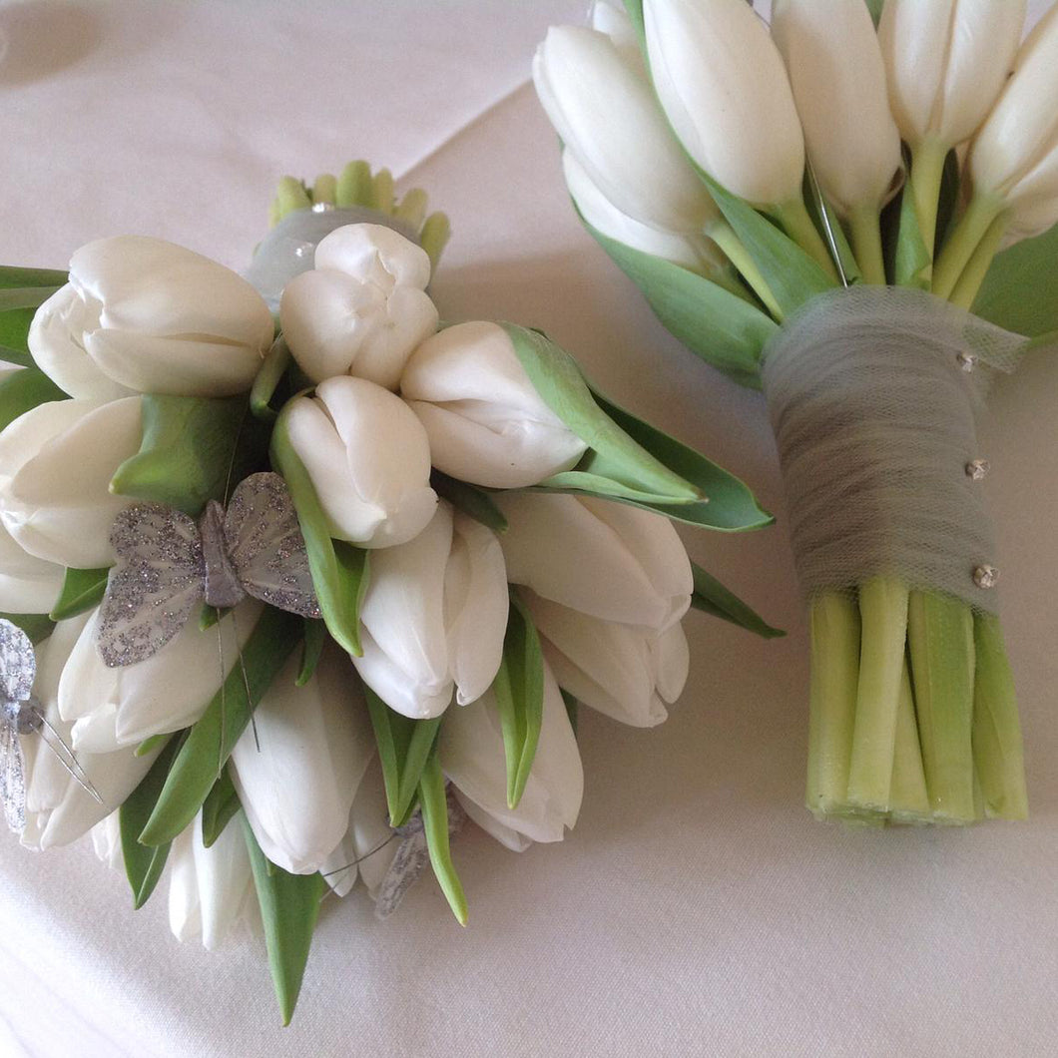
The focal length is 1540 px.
What gripper opening do I need for the tulip bud located at (149, 323)? Answer in centimetres. Roughly is fine. Digits only. 4
Looking at the picture, what's the actual width of the white petal located at (303, 764)? Answer in centimetres. Roughly is fine. Digits only. 3
Across, is the grey mesh fabric located at (885, 438) bigger than 4 cm? Reply YES or NO. YES.
Roughly how long would you say the silver decorative pin located at (201, 565) is? Answer in centimetres. Roughly is fine. Digits only. 5
